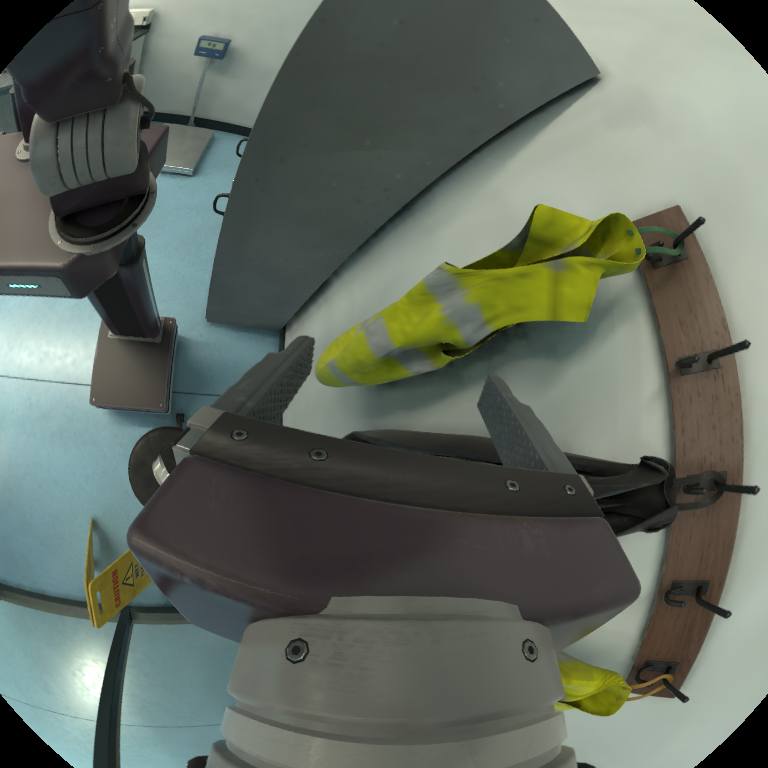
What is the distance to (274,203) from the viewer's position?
0.67 metres

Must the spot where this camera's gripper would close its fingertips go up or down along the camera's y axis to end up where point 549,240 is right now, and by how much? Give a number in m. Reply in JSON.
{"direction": "up", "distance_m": 0.166}

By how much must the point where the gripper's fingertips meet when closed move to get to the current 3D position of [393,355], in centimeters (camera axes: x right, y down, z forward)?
(0.7, -4.4, 34.3)

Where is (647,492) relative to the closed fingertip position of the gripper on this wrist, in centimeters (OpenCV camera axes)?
(26.4, 12.0, 2.3)

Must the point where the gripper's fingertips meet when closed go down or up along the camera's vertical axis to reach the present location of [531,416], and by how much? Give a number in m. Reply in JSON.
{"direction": "down", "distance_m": 0.023}

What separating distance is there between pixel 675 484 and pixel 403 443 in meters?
0.38

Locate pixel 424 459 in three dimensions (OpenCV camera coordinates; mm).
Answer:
(10, 19, 75)

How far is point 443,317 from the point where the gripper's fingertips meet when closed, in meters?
0.26

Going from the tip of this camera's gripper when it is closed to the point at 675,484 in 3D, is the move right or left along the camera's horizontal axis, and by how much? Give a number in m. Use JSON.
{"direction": "right", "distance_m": 0.284}

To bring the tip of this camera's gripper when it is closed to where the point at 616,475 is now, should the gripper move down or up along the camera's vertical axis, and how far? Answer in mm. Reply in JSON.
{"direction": "down", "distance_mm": 105}

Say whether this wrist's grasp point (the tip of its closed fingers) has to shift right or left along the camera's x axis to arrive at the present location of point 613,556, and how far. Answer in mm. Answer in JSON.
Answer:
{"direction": "right", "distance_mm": 45}

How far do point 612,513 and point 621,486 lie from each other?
10.7 centimetres

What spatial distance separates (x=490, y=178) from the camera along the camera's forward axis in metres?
0.50

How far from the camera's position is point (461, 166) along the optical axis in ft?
1.85

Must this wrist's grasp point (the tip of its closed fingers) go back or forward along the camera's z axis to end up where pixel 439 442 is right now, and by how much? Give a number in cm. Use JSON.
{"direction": "forward", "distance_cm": 23.1}

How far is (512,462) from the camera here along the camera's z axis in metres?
0.13

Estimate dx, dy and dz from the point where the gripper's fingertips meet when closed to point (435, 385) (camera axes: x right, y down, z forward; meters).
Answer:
(0.097, 0.010, 0.426)

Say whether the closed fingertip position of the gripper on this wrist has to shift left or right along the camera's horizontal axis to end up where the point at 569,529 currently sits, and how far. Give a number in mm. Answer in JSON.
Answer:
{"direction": "right", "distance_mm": 35}

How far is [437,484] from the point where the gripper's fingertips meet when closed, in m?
0.12
